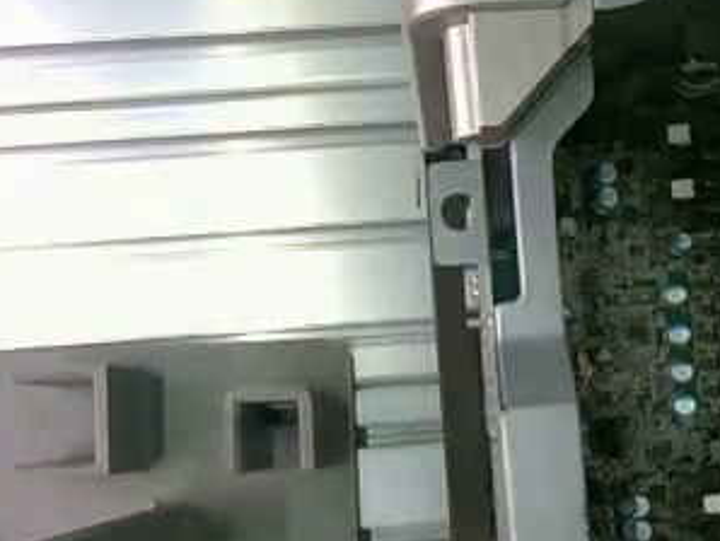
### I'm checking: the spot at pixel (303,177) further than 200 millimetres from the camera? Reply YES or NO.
YES

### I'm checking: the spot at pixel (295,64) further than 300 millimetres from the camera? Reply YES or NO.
YES

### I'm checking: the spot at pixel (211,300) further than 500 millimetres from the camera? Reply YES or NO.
NO

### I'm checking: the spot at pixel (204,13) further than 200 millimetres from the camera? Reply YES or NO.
YES

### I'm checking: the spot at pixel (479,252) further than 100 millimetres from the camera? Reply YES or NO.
YES

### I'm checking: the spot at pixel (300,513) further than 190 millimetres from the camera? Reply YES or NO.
YES

